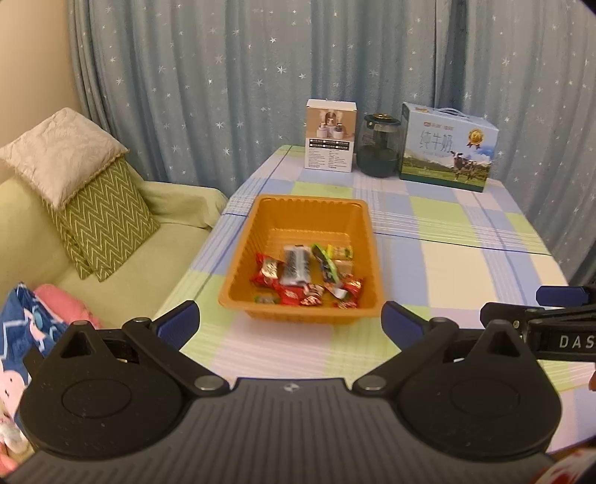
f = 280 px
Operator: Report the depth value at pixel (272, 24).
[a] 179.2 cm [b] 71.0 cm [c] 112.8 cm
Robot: b
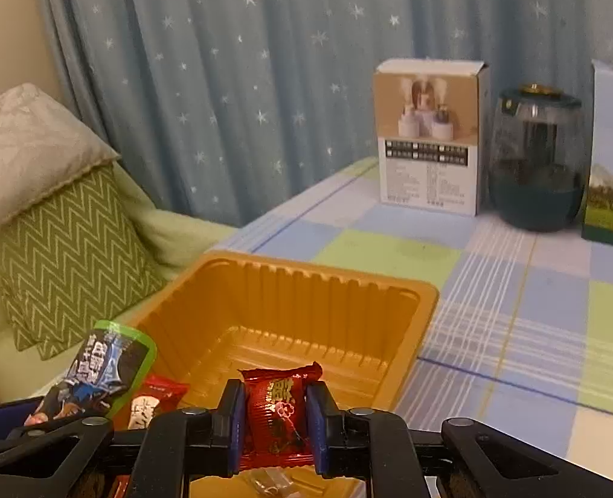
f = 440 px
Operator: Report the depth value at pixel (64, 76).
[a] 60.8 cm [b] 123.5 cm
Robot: b
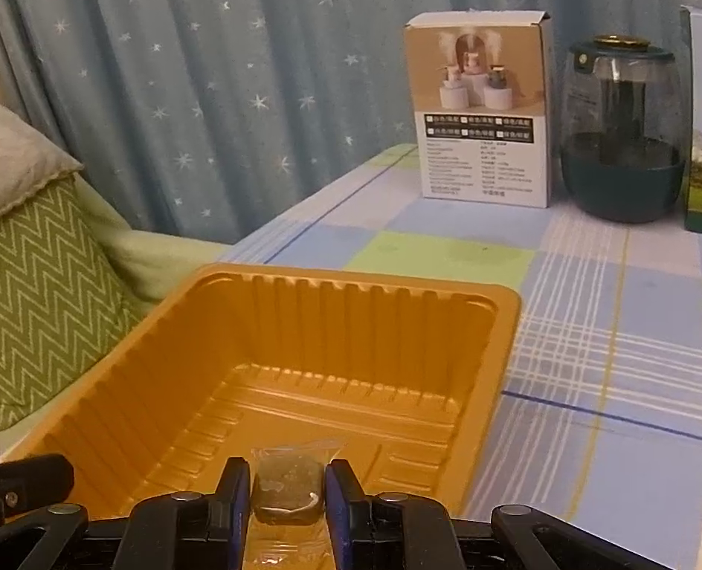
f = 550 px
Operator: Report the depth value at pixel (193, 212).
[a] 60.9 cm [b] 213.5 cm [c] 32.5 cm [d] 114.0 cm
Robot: d
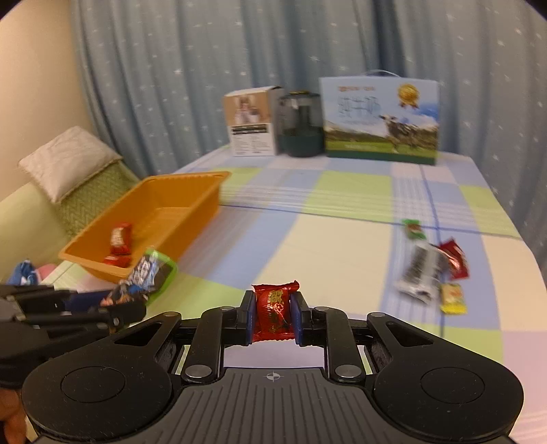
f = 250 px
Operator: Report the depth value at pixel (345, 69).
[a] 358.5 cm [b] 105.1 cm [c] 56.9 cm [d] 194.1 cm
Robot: c
